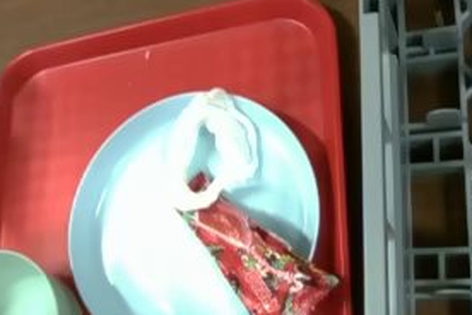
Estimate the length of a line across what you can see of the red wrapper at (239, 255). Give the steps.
Physical size ≈ 10.2 cm
Edges: (190, 213), (309, 314)
Size in the image = sqrt((309 - 190)^2 + (314 - 213)^2) = 156 px
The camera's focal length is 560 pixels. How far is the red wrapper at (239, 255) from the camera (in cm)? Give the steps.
Distance from the camera = focal length * physical size / size in the image = 560 * 10.2 / 156 = 36.6 cm
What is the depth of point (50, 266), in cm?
42.7
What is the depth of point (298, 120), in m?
0.38
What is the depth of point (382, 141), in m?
0.26
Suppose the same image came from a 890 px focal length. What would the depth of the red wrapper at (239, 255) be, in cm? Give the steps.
Distance from the camera = focal length * physical size / size in the image = 890 * 10.2 / 156 = 58.2 cm
